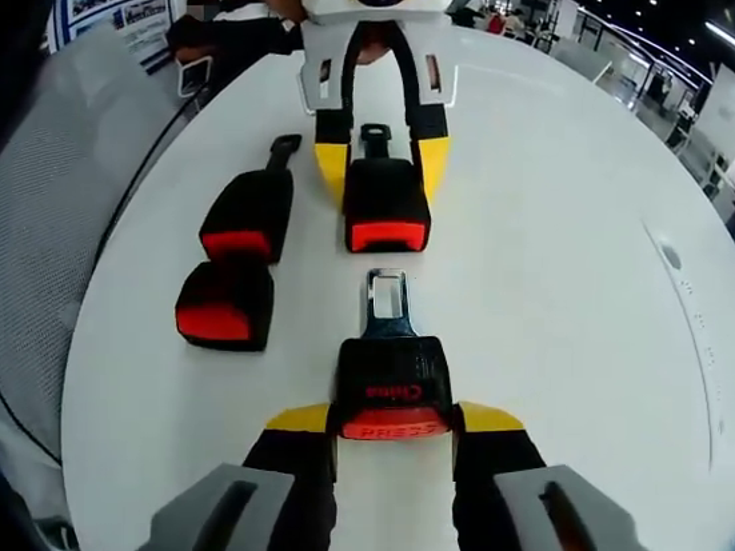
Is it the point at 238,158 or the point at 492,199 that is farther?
the point at 238,158

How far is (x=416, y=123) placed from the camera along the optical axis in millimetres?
154

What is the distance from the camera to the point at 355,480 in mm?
108

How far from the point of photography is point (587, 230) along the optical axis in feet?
0.642

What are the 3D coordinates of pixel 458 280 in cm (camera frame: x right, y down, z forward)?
(5.6, 0.3, 16.8)

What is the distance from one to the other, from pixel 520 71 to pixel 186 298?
71.7 centimetres

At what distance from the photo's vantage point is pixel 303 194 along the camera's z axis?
20.6 cm

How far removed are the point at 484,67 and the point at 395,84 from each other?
0.880 feet

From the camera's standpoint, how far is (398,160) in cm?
18.3

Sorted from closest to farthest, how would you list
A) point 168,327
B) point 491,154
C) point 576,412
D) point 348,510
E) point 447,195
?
point 348,510 → point 576,412 → point 168,327 → point 447,195 → point 491,154

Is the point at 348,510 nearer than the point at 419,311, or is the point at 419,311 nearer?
the point at 348,510

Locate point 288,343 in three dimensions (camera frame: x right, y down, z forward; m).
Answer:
(-0.043, 0.036, 0.145)

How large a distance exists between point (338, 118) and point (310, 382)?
0.490ft

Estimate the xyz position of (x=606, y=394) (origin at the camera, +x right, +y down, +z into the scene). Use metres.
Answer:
(0.156, 0.077, 0.123)

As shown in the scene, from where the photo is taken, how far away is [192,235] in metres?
0.187

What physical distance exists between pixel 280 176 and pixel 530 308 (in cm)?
18.4

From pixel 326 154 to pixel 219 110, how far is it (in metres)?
0.295

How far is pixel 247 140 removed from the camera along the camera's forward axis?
257 millimetres

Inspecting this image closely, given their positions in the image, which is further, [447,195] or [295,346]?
[447,195]

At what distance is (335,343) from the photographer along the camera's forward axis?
0.478 ft

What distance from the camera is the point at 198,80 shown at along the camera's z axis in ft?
3.864

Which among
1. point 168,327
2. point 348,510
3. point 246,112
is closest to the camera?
point 348,510

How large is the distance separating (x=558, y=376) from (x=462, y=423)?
0.095 m
